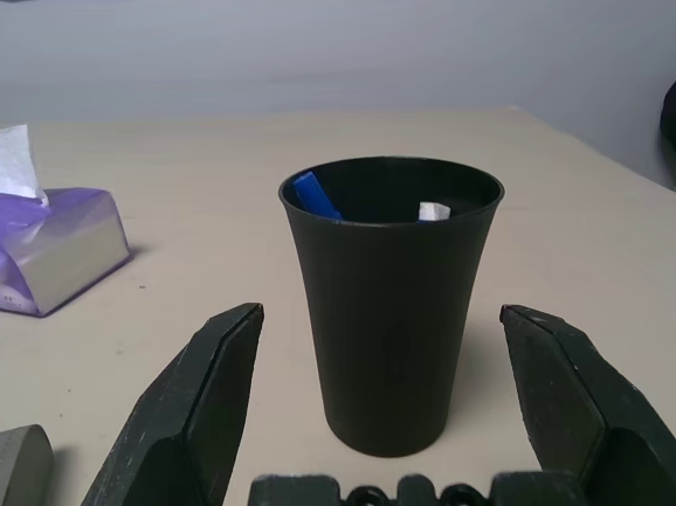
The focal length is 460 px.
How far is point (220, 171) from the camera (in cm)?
62.7
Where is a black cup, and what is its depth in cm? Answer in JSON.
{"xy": [390, 317], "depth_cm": 16.2}
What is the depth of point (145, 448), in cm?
7.3
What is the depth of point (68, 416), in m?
0.230
